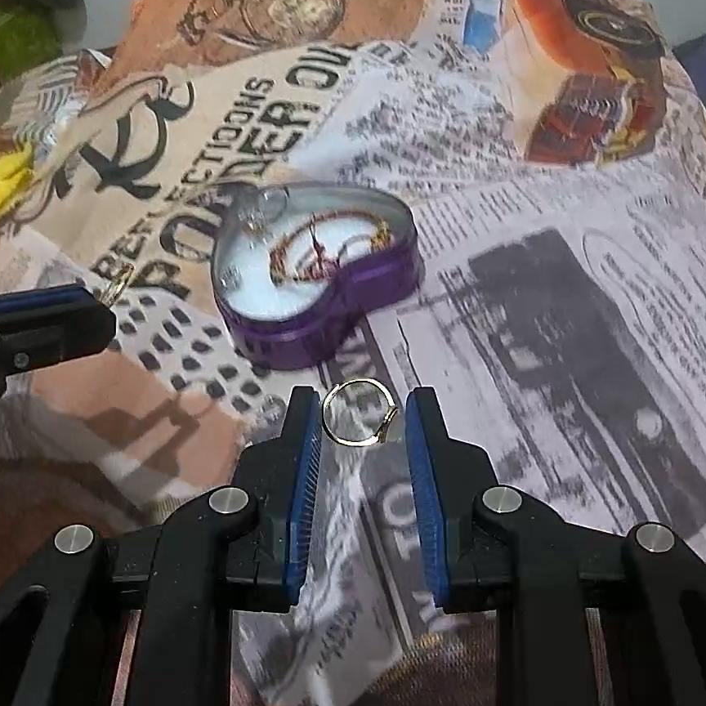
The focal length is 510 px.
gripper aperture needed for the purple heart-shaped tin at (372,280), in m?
The width of the purple heart-shaped tin at (372,280) is 0.099 metres.
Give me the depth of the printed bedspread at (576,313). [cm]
The estimated depth of the printed bedspread at (576,313) from the camera is 21.7 centimetres.
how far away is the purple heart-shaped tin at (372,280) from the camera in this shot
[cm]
The purple heart-shaped tin at (372,280) lies at roughly 22.6 centimetres from the camera.
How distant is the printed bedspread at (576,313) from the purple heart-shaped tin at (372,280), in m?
The purple heart-shaped tin at (372,280) and the printed bedspread at (576,313) are 0.096 metres apart.
